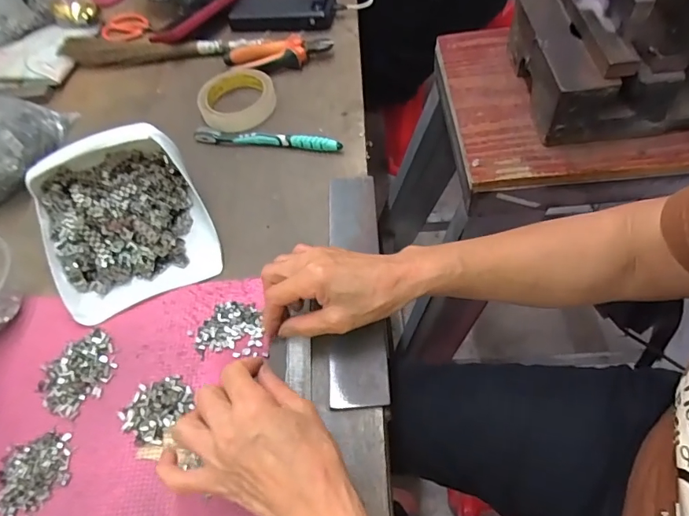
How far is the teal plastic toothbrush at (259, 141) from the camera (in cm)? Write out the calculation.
Edge pixels: (193, 134), (342, 145)
Physical size parallel to the image plane ≈ 18.0 cm
Size in the image = √((342 - 193)² + (145 - 134)²) = 149 px
Focal length ≈ 460 px
Depth = focal length · physical size / size in the image = 460 · 18.0 / 149 = 55.6 cm
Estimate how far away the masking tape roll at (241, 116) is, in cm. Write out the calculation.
Edge pixels: (196, 99), (276, 99)
Physical size parallel to the image plane ≈ 10.5 cm
Size in the image = 276 - 196 = 80 px
Depth = focal length · physical size / size in the image = 460 · 10.5 / 80 = 60.4 cm
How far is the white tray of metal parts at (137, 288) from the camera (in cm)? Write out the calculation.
Edge pixels: (83, 138), (148, 299)
Physical size parallel to the image plane ≈ 17.5 cm
Size in the image = √((148 - 83)² + (299 - 138)²) = 174 px
Depth = focal length · physical size / size in the image = 460 · 17.5 / 174 = 46.3 cm
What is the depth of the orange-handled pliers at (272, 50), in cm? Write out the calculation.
Edge pixels: (230, 50), (330, 49)
Physical size parallel to the image plane ≈ 13.7 cm
Size in the image = √((330 - 230)² + (50 - 49)²) = 100 px
Depth = focal length · physical size / size in the image = 460 · 13.7 / 100 = 63.0 cm
